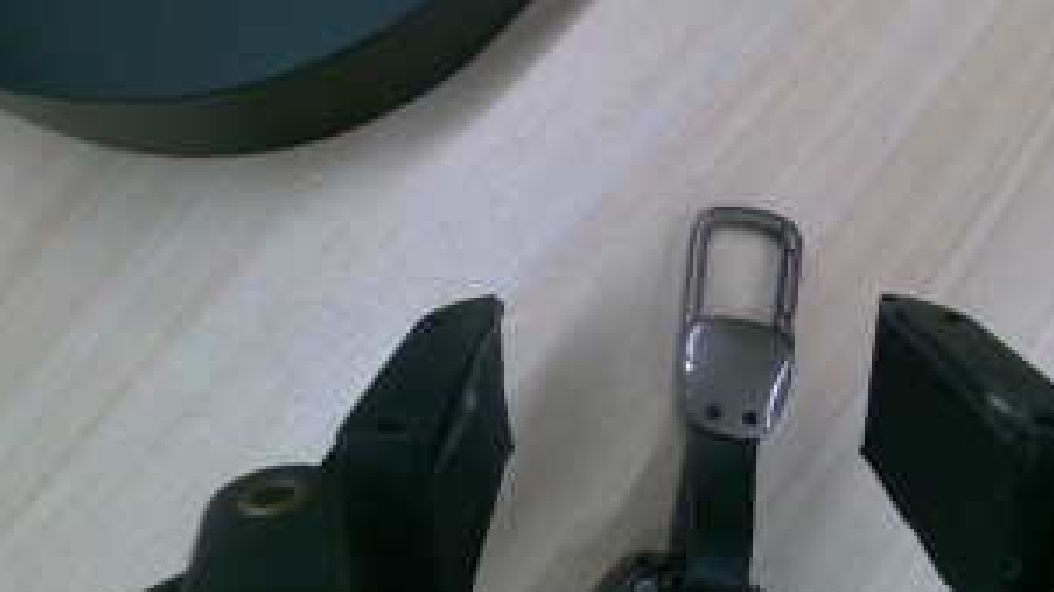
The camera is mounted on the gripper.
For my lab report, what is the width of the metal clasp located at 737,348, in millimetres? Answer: 20 mm
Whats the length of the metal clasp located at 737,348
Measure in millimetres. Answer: 43 mm
